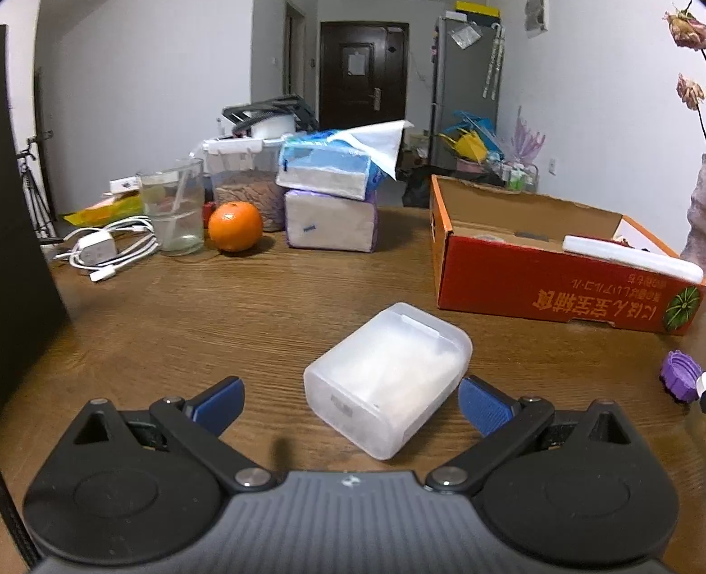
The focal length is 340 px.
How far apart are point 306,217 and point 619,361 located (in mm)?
352

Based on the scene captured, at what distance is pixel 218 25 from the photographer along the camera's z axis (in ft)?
6.21

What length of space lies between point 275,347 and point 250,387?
0.140 ft

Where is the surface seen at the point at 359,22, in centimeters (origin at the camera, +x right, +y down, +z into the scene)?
(9.1, -355.4, 351.2)

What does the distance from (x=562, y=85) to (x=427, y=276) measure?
1.81 meters

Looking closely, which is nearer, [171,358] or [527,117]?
[171,358]

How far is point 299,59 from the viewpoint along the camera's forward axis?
3302 mm

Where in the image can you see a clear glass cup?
(174, 206)

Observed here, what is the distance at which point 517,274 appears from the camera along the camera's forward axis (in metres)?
0.26

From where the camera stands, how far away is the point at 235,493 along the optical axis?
0.181 feet

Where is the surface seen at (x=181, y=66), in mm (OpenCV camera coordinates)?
(-1399, -1819, 2059)

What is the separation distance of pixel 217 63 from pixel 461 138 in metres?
2.02

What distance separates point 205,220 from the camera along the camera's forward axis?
0.43 meters

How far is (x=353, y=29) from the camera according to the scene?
11.723ft

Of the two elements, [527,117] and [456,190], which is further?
[527,117]

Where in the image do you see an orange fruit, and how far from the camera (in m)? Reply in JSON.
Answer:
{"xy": [235, 225], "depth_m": 0.357}

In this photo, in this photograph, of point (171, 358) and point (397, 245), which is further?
point (397, 245)

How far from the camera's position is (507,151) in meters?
2.27

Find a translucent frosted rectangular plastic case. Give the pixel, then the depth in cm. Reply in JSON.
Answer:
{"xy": [390, 383], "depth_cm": 16.6}

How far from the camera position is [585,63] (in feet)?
3.46
